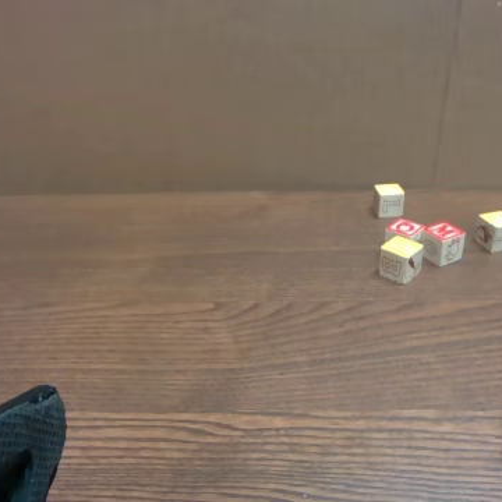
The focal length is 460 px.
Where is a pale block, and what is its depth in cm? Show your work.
Location: (441, 236)
Edge pixels: (443, 222), (443, 265)
Size in pixels = 265 - 222 = 43 px
Actual size: about 4.3 cm
Distance from the camera = focal length * actual size / size in pixels = 460 * 4.3 / 43 = 46.0 cm
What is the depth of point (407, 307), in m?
0.39
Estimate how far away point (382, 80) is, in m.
0.55
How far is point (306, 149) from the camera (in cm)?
59.9
